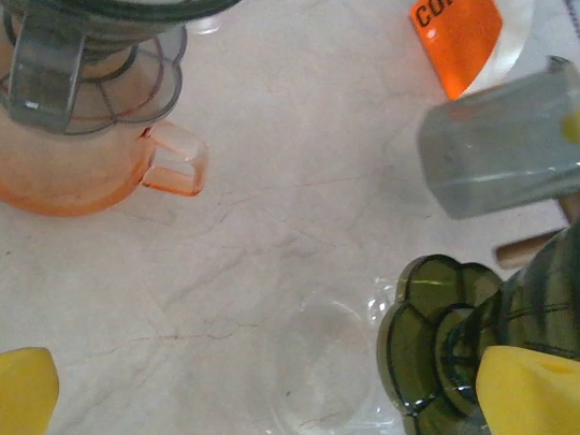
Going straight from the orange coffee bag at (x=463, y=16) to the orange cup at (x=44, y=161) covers 397 millimeters.
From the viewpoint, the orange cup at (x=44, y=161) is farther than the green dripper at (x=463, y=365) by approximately 54 millimeters.
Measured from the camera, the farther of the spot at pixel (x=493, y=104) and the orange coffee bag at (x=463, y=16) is the orange coffee bag at (x=463, y=16).
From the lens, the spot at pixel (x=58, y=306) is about 211 millimeters away.
